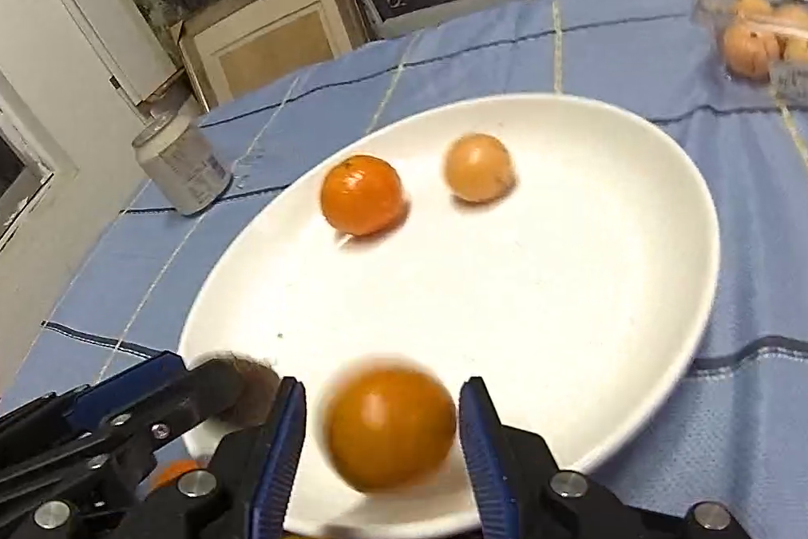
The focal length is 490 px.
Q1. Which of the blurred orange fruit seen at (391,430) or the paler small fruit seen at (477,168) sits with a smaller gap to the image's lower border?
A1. The blurred orange fruit.

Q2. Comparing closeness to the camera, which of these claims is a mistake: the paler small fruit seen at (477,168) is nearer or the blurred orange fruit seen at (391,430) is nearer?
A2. The paler small fruit is nearer.

